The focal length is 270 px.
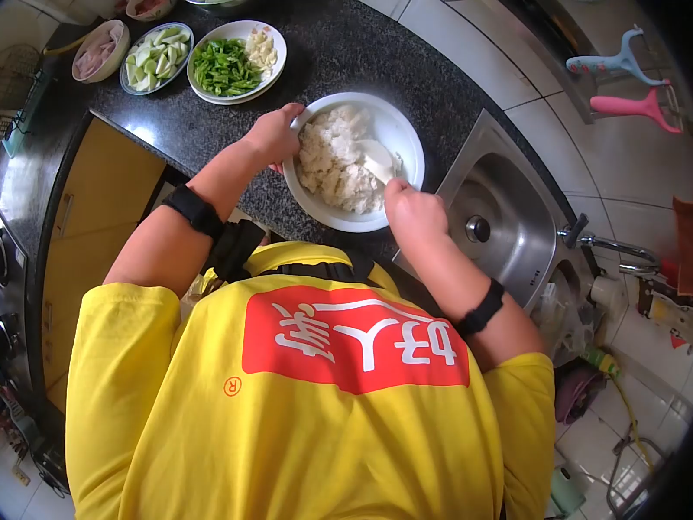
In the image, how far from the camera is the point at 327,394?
154 millimetres

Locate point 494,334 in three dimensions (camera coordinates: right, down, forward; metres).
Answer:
(0.170, 0.084, 0.262)

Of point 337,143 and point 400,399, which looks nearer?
point 400,399

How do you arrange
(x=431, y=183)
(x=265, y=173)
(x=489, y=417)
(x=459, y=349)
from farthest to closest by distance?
(x=431, y=183) → (x=265, y=173) → (x=459, y=349) → (x=489, y=417)

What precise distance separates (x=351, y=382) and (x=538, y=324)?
0.72 m

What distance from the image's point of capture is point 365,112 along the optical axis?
38.7 centimetres

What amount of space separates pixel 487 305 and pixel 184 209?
329 mm

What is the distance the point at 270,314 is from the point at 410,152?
341 mm

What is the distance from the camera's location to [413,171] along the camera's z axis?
0.41 meters

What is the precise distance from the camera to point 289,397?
5.66 inches

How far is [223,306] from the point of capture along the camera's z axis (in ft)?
0.59

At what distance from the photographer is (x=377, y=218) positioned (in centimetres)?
41.9

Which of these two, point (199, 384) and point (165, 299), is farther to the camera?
point (165, 299)

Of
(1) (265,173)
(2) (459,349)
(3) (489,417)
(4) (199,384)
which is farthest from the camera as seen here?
(1) (265,173)

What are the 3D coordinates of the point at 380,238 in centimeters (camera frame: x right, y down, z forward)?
(6.3, -3.9, 48.8)

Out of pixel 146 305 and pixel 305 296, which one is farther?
pixel 305 296

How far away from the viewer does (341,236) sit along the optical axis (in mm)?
464

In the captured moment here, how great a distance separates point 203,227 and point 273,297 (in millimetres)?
101

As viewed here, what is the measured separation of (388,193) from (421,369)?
0.807 feet

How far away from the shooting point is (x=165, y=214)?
200 millimetres

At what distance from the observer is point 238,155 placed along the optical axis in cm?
24.5

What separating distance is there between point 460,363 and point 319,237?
32.6 cm

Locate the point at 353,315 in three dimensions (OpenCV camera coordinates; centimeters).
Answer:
(0.7, 4.8, 23.2)
